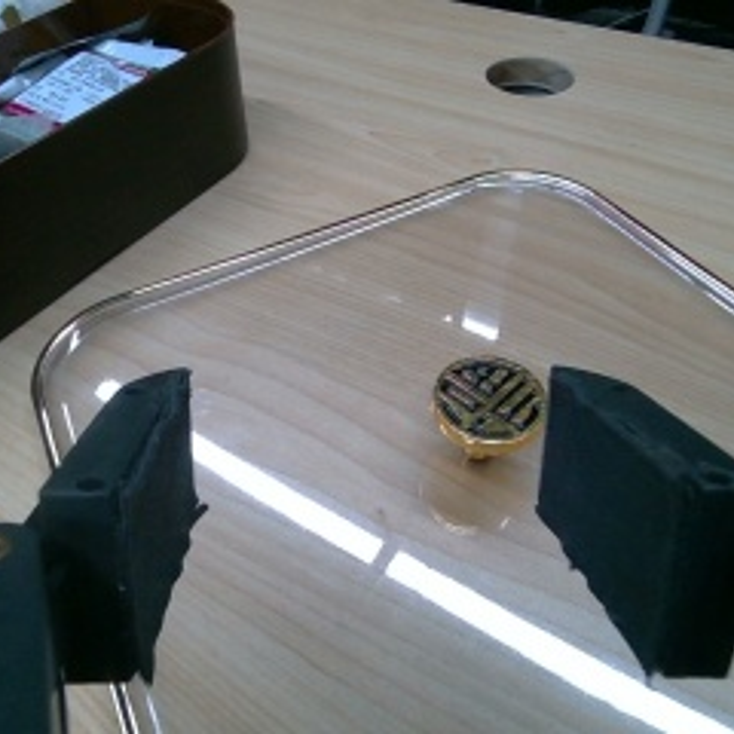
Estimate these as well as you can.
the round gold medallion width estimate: 3.3 centimetres
